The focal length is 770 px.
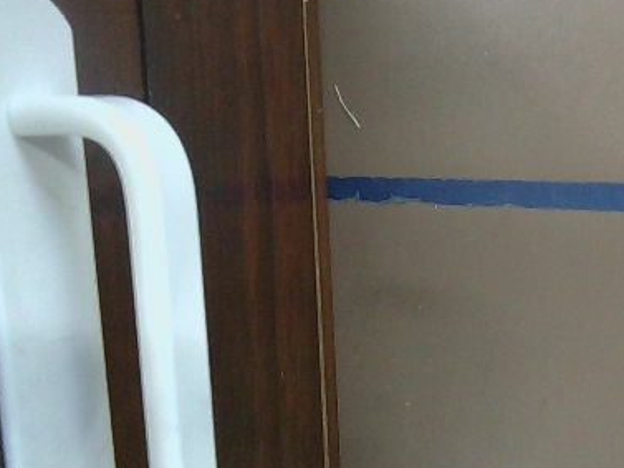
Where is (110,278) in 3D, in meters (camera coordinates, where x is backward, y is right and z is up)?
(-0.176, -0.046, -0.010)

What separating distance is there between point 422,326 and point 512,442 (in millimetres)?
54

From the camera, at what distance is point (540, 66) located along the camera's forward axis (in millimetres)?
261

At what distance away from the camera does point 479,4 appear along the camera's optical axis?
26.6cm

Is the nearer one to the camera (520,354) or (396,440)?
(520,354)

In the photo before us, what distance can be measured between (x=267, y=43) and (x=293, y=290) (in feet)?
0.28

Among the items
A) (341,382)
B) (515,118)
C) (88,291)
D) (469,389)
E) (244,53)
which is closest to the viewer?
(88,291)

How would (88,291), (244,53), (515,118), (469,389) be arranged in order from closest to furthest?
(88,291), (244,53), (515,118), (469,389)

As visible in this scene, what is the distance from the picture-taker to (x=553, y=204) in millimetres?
266

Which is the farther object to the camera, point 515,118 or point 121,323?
point 515,118

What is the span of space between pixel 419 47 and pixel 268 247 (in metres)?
0.09

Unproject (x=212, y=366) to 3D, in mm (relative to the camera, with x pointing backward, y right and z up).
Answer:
(-222, -29, -38)

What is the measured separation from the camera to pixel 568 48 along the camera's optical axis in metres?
0.26

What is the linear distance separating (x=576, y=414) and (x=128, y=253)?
17.6 cm

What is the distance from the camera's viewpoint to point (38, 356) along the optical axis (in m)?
0.15

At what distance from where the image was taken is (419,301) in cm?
29.1

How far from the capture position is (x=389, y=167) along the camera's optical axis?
0.29 m

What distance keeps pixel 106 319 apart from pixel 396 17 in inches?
6.43

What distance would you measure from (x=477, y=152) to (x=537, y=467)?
0.387 ft

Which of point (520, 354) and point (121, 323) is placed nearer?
point (121, 323)

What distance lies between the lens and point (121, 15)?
0.18m

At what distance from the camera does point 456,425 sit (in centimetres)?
29.2

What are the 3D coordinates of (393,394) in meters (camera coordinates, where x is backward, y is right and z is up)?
(-0.301, 0.032, -0.063)
